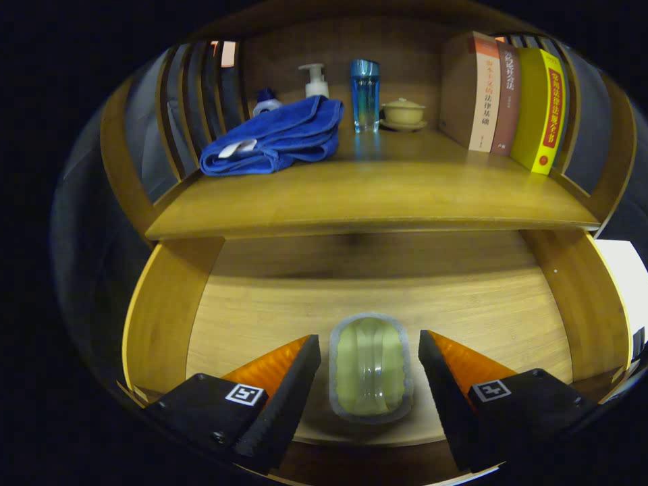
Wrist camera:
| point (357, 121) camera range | 0.365 meters |
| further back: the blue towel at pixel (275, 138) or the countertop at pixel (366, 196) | the blue towel |
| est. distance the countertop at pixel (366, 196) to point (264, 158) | 0.141 meters |
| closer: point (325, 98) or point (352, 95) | point (325, 98) |
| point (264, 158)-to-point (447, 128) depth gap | 0.081 meters |
